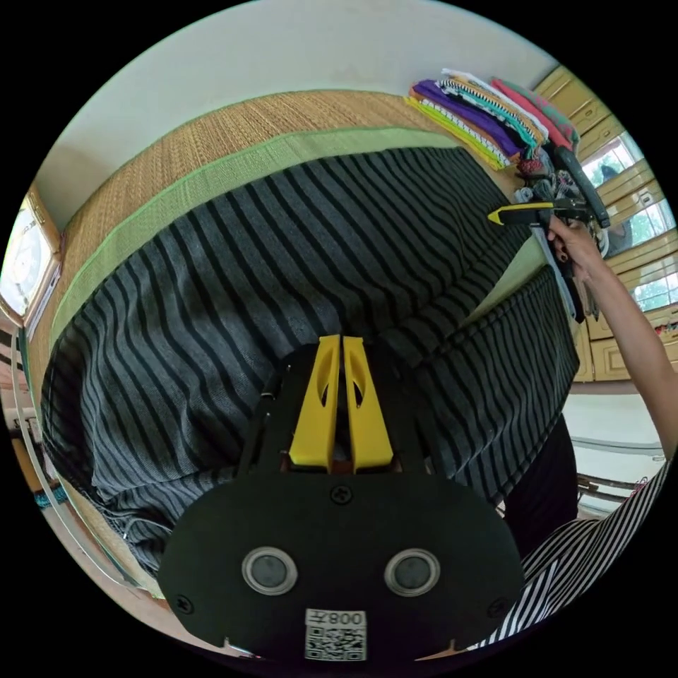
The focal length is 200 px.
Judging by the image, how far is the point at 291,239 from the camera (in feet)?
0.63

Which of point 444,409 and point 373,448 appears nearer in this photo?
point 373,448

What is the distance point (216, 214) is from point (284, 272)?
12.7 cm

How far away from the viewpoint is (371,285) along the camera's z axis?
20.4 cm

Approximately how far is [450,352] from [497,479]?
0.23 metres

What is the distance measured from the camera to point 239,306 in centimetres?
17.6

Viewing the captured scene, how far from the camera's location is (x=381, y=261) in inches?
8.31

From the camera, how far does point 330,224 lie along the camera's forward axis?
203 mm

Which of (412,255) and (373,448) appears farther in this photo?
(412,255)

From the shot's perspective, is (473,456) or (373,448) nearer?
(373,448)

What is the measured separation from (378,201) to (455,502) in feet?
0.97

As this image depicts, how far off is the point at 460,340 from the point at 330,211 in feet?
0.71

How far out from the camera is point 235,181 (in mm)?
202

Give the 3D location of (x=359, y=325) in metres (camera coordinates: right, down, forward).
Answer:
(0.019, -0.019, 0.195)

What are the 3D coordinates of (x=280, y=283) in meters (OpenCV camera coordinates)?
(-0.060, -0.061, 0.187)

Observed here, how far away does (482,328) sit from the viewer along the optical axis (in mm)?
220

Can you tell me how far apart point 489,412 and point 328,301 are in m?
0.23

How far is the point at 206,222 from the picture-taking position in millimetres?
176

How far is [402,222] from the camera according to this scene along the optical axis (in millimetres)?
223

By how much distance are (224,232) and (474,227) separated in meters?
0.38

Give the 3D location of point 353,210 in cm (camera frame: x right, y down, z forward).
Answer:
(1.5, -16.3, 20.9)
